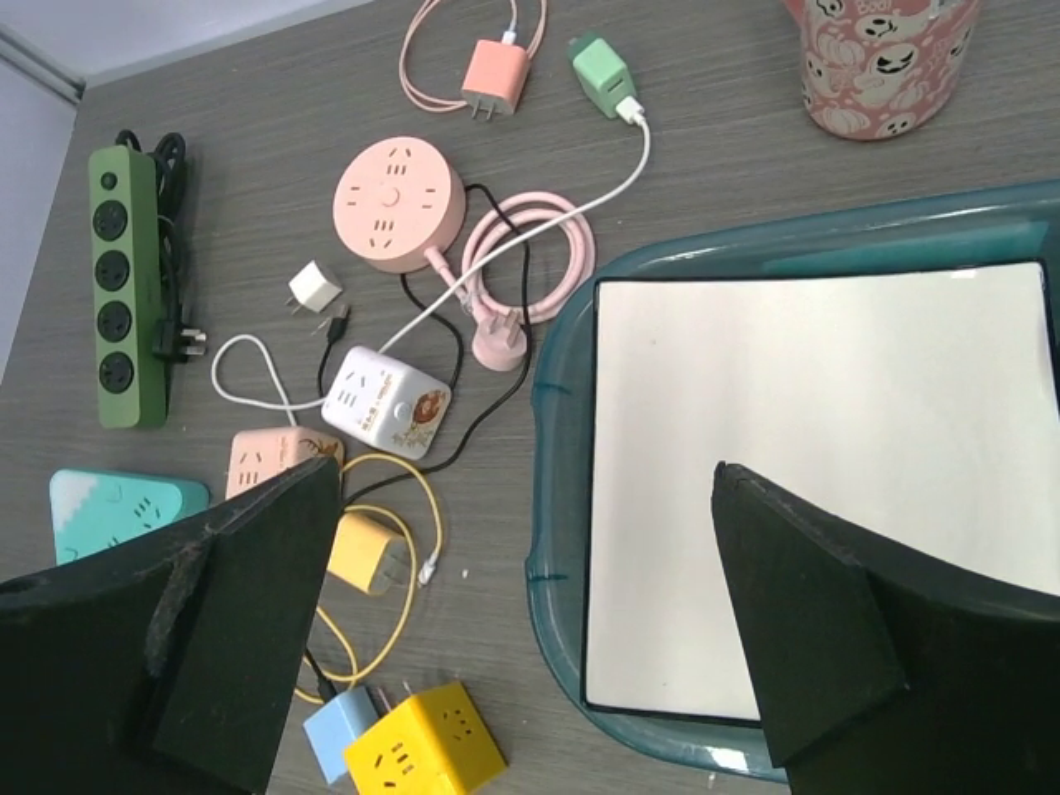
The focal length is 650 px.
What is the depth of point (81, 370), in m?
0.638
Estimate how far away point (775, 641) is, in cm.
10.8
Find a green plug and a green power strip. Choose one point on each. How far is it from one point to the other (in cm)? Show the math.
Green plug: pixel (605, 78), depth ≈ 43.8 cm
Green power strip: pixel (123, 199), depth ≈ 56.1 cm
Gap across the image ≈ 40.9 cm
Depth gap = 56.1 - 43.8 = 12.3 cm
Straight-line distance = sqrt(gap across the image^2 + depth gap^2) = sqrt(40.9^2 + 12.3^2) = 42.7 cm
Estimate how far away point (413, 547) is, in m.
0.445
